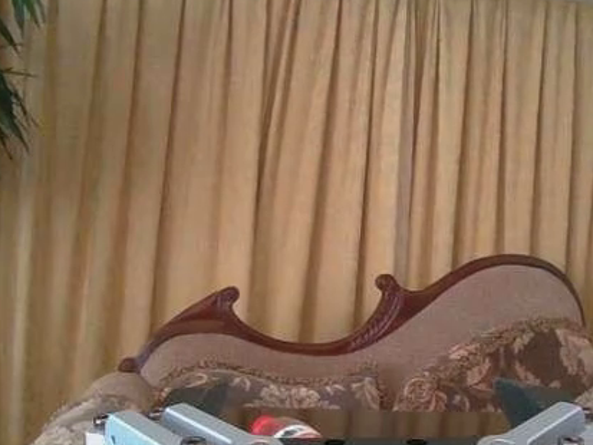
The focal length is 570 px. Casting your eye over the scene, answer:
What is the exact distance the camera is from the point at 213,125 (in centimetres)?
252.3

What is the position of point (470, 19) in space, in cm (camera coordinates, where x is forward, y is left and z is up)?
(269.8, -82.7, 96.4)

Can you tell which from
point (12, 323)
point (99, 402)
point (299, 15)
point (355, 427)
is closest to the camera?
point (355, 427)

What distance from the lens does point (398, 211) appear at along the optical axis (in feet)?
8.387

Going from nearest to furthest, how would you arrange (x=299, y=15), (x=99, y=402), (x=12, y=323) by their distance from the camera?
(x=99, y=402) < (x=12, y=323) < (x=299, y=15)

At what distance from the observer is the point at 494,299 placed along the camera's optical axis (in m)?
2.014

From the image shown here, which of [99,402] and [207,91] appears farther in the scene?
[207,91]

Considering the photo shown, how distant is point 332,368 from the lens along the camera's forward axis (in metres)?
1.876

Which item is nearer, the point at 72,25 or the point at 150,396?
the point at 150,396

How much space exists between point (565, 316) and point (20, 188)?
7.242 feet

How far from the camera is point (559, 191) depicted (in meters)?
2.705

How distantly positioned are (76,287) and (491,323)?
1.679m

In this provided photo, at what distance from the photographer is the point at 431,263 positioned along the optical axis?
2618 millimetres

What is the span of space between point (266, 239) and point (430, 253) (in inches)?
30.23

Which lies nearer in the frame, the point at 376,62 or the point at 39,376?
the point at 39,376

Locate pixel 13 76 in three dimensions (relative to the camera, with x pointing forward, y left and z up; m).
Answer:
(2.369, 1.126, 0.578)

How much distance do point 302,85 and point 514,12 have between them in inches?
44.14

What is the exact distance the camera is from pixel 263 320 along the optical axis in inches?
99.01

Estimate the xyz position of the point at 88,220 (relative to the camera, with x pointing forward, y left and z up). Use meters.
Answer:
(2.424, 0.865, 0.005)

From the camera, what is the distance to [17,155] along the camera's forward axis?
2355 mm

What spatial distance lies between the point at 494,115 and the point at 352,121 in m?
0.715

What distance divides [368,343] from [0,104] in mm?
1434

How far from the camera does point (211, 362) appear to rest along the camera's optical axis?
5.694 feet
